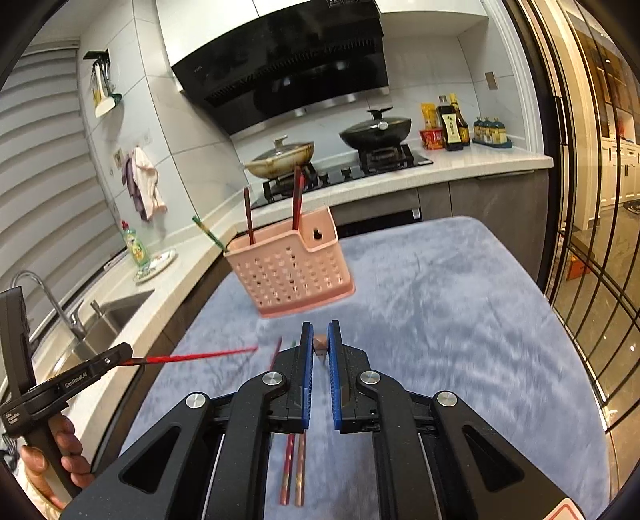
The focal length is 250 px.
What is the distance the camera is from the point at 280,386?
2.92 inches

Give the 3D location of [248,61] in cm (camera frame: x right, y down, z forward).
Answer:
(-30.6, -86.4, 72.7)

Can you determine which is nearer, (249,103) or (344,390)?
(344,390)

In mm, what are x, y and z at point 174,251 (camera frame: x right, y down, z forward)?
(-539, -63, 793)

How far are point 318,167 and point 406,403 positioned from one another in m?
1.33

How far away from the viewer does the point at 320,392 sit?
28.3 centimetres

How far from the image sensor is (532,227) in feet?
2.52

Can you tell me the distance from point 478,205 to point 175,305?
101.9cm

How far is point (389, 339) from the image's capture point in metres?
0.32

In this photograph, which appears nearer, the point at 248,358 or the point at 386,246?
the point at 248,358

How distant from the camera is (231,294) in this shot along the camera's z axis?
0.57m

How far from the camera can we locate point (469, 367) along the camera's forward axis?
0.765 feet

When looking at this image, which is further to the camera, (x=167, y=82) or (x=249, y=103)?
(x=249, y=103)

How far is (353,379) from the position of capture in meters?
0.08

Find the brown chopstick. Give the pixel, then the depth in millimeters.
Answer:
(320, 345), 119 millimeters

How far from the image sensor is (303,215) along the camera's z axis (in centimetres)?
41.5

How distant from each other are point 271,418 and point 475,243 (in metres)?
0.49

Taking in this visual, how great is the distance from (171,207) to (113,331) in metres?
0.55
